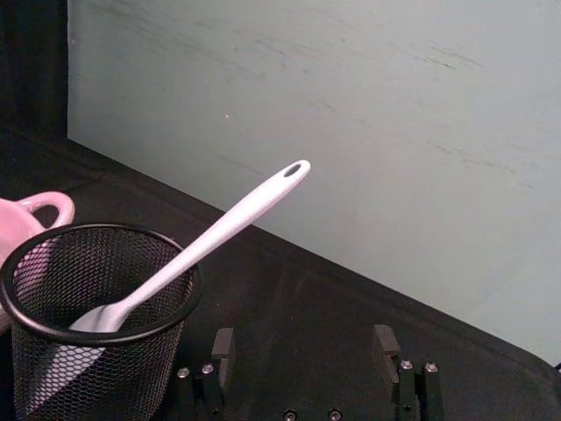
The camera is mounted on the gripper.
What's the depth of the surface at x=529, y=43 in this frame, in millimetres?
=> 544 millimetres
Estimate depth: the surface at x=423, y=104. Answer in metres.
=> 0.62 metres
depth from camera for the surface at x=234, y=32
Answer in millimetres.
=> 672 millimetres
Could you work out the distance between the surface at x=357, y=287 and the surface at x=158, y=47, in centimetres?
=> 65 centimetres
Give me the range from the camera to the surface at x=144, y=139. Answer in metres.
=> 0.82 metres
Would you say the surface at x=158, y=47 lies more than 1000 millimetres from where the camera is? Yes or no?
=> no
